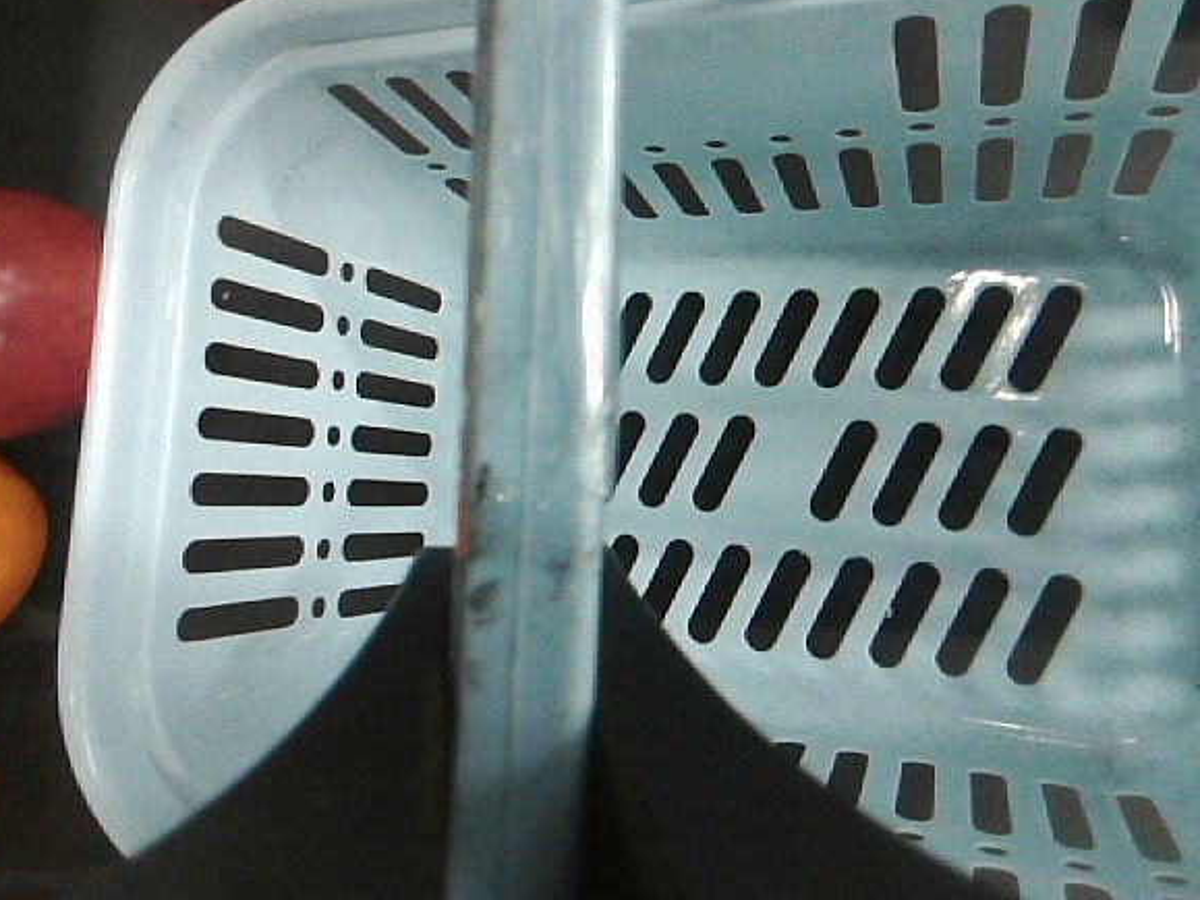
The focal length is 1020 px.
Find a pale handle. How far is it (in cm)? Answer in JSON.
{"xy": [537, 216], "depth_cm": 8.5}
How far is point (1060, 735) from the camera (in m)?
0.272
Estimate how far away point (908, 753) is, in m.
0.281
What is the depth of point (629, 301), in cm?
32.8
